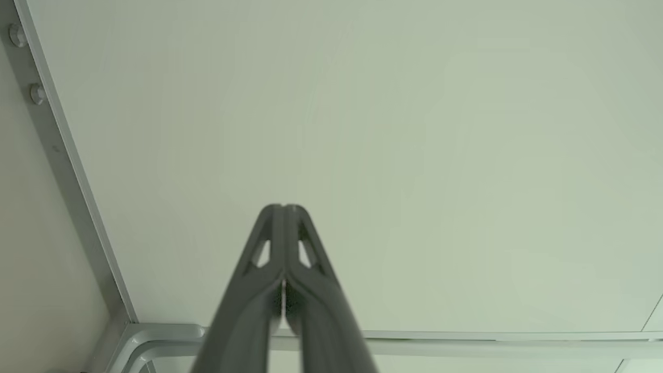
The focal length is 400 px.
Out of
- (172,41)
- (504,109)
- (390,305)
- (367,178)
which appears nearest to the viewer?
(172,41)

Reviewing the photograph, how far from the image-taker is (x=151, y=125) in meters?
0.63

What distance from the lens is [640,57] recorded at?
1.929ft

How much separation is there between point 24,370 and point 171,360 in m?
0.40

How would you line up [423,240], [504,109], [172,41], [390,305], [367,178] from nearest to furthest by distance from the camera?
[172,41]
[504,109]
[367,178]
[423,240]
[390,305]

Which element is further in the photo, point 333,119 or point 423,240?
point 423,240

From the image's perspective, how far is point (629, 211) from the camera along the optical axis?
2.369 feet

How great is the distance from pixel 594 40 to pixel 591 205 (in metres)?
0.28

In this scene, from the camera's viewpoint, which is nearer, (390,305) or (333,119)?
(333,119)

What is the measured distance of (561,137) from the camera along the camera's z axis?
25.57 inches

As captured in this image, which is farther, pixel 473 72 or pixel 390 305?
pixel 390 305

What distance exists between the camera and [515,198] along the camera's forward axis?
0.71m

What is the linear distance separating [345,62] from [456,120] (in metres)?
0.19

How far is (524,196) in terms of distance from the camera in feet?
2.32

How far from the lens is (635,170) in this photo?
68.1 cm

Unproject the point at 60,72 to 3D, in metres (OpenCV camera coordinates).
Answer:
(-0.434, -0.186, 0.577)

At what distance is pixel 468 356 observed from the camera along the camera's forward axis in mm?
908

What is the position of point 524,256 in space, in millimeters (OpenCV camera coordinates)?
(354, 130, 779)

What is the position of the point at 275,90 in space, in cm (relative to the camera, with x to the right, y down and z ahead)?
(-8.7, -15.0, 61.0)

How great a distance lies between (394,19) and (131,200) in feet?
1.81

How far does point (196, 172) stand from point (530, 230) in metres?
0.60

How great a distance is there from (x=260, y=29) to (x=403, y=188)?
0.35 metres

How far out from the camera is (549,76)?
60.0 centimetres
